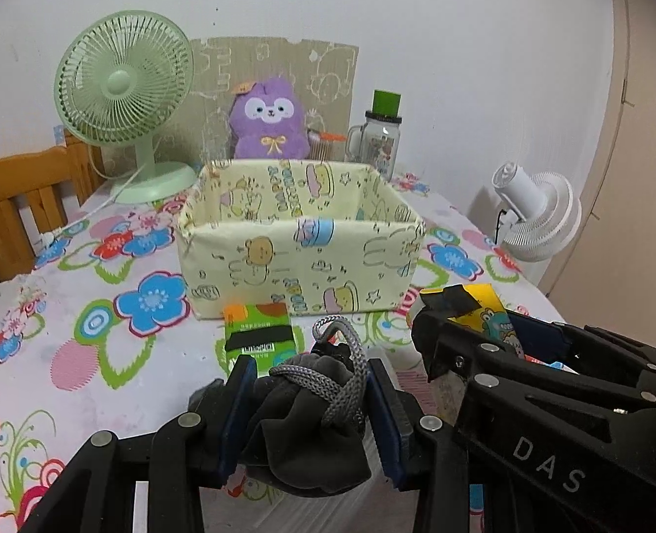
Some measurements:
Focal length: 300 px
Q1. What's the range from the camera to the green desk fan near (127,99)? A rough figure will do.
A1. Somewhere near 12in.

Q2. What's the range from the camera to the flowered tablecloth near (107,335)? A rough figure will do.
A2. Somewhere near 9in.

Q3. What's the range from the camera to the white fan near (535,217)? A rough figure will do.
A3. Somewhere near 27in.

